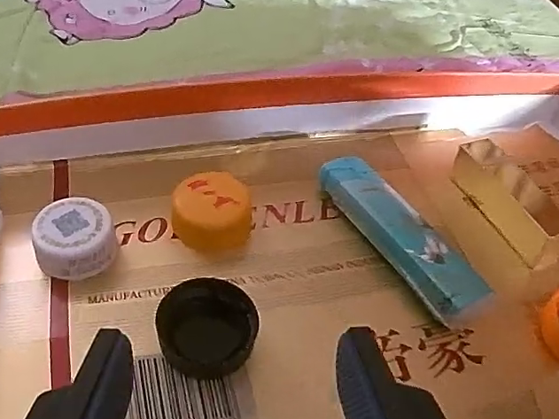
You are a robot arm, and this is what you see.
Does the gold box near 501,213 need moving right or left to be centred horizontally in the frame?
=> left
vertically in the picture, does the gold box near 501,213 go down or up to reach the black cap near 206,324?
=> down
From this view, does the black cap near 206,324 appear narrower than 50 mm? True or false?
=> True
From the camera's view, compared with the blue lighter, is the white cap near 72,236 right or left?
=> left
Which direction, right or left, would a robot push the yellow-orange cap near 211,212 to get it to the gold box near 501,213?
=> right
